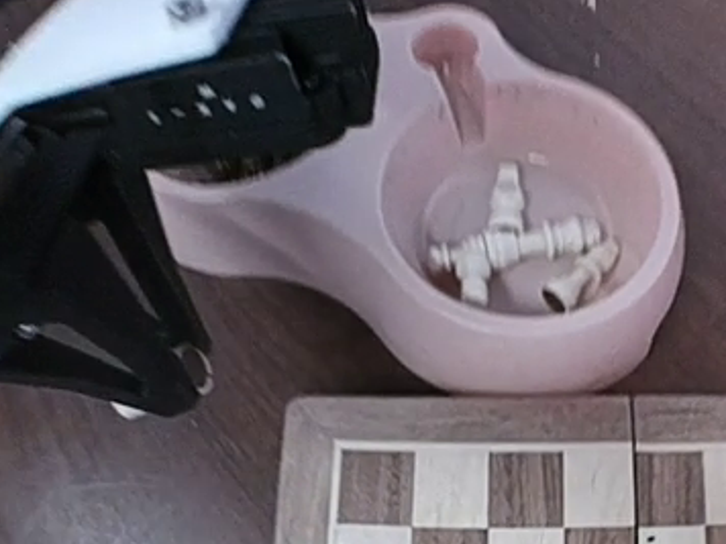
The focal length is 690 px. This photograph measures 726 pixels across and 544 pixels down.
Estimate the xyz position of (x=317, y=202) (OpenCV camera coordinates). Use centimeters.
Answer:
(-2.0, -3.0, 29.9)

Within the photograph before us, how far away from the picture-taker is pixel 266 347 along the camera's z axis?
0.328 metres

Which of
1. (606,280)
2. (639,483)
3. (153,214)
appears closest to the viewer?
(153,214)

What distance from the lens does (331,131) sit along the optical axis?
0.128 m

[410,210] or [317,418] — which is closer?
[317,418]

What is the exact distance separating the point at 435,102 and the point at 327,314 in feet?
0.369

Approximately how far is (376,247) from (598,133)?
4.79 inches

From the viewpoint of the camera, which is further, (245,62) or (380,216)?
(380,216)

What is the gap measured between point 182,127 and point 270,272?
0.217 meters

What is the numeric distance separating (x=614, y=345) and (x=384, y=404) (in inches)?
3.87

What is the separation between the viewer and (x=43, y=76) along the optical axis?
0.121 m

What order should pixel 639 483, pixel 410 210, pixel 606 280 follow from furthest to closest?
pixel 410 210, pixel 606 280, pixel 639 483

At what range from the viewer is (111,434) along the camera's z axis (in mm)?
319

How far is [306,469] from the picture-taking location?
0.895 ft

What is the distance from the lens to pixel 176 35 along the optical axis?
115 mm

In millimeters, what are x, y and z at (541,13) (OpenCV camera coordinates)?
(109, -166, 408)

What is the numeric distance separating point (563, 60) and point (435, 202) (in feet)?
0.437

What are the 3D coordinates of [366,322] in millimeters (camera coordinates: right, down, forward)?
(1, 24, 323)

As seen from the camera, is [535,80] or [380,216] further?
[535,80]

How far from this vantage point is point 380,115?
31.8cm

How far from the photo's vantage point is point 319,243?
0.306 meters

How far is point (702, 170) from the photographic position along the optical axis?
0.340m

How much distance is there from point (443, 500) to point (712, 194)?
0.706 ft
